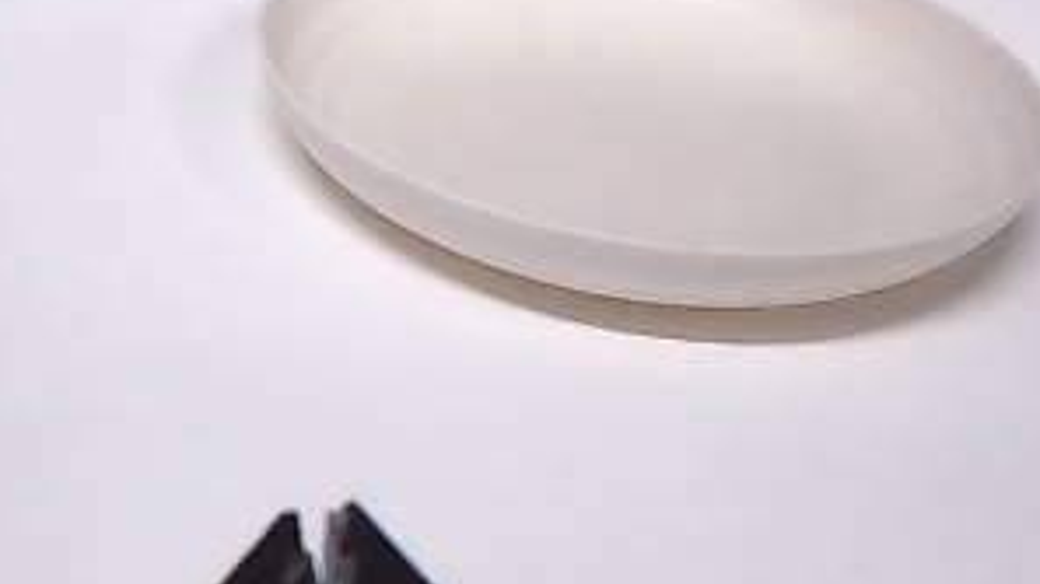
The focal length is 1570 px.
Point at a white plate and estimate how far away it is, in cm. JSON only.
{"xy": [618, 106], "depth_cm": 43.0}
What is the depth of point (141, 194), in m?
0.38
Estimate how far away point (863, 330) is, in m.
0.35
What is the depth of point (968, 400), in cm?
33.5
